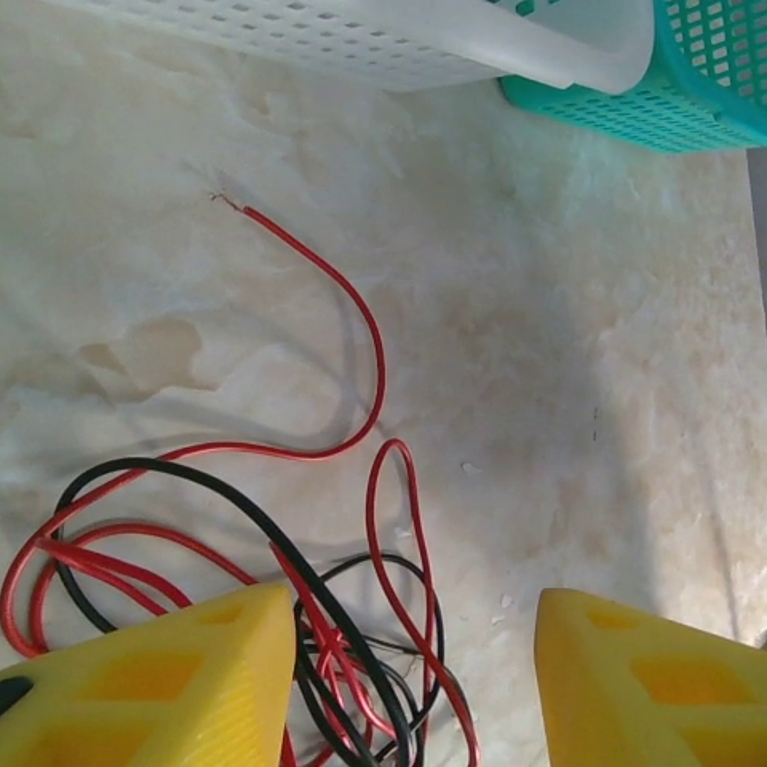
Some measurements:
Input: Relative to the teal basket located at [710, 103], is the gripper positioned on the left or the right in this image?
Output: Left
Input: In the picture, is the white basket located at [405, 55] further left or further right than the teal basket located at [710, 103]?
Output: Left
